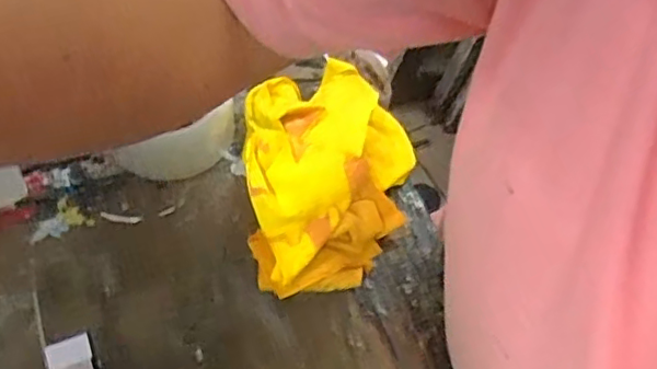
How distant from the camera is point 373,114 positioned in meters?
0.520

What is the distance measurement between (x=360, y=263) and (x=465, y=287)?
0.368 feet

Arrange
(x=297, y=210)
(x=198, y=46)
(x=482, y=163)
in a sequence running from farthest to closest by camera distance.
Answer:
(x=297, y=210), (x=482, y=163), (x=198, y=46)

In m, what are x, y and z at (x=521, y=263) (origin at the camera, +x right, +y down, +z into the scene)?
(0.087, 0.035, 0.297)

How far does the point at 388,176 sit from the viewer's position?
0.502 m

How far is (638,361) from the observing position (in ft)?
0.822

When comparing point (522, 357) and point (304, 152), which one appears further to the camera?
point (304, 152)

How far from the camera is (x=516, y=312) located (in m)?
0.315

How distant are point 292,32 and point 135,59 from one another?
2.61 inches

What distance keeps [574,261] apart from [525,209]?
0.030 m

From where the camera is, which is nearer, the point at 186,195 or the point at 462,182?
the point at 462,182

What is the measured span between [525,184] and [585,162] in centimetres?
3.2

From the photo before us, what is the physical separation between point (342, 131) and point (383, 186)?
0.171ft

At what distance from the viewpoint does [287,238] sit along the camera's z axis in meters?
0.453

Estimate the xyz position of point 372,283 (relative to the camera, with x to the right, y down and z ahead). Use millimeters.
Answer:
(31, 70, 470)

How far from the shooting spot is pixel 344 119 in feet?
1.670

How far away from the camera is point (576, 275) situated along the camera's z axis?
0.881 ft

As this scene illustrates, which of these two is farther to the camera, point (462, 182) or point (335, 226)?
point (335, 226)

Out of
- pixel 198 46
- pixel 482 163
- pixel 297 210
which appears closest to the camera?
pixel 198 46

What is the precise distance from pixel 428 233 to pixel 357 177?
0.248 feet

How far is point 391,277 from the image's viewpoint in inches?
18.72

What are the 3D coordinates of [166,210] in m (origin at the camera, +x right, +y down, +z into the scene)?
(-0.119, 0.019, 0.485)

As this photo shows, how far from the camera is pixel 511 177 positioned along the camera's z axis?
0.940ft
